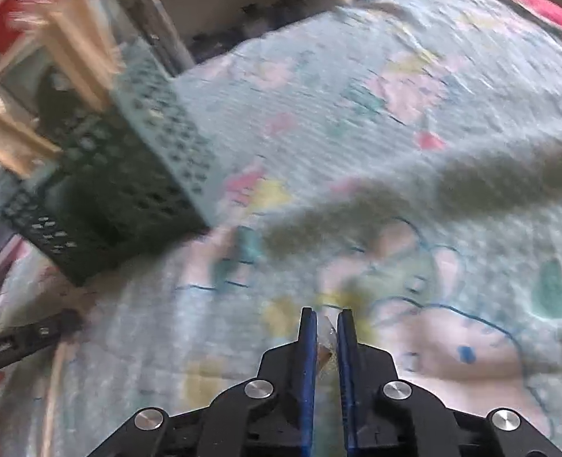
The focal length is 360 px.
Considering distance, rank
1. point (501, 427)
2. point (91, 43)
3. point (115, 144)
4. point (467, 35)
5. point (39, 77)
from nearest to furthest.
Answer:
point (501, 427) → point (91, 43) → point (115, 144) → point (39, 77) → point (467, 35)

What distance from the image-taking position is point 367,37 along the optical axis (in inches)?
13.87

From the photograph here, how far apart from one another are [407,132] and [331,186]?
2.61 inches

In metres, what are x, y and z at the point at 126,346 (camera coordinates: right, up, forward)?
(-0.102, -0.075, 0.205)

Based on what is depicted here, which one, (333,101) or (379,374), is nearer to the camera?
(379,374)

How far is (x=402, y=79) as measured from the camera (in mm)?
258

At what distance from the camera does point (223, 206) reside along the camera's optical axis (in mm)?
250

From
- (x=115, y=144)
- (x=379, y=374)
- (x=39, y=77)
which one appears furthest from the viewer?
(x=39, y=77)

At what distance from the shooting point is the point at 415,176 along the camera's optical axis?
16.6cm

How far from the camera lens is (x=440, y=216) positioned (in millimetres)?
157

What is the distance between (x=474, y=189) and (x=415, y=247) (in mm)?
42

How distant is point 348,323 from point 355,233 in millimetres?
69

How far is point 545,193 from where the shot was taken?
134 mm

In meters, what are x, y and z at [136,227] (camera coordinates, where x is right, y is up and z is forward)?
(-0.106, 0.001, 0.243)

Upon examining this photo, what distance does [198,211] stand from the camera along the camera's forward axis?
22.8cm

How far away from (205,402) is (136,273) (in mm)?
128

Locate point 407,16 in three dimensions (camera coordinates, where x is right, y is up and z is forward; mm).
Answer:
(145, 260, 354)

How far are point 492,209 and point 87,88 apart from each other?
21.6 centimetres

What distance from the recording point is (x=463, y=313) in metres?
0.124

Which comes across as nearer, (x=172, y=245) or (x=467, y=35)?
(x=172, y=245)

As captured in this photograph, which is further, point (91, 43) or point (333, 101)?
point (333, 101)

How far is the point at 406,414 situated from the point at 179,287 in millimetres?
171

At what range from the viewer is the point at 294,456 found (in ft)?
0.214
